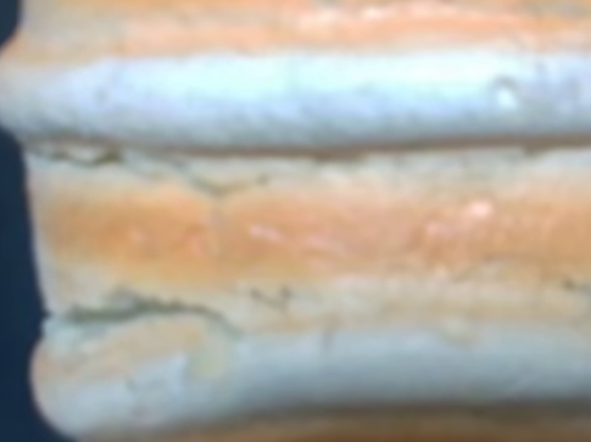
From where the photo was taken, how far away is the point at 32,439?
28.8cm

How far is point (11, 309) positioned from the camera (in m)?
0.276

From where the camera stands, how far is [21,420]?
287 millimetres

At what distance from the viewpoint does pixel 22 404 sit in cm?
28.5
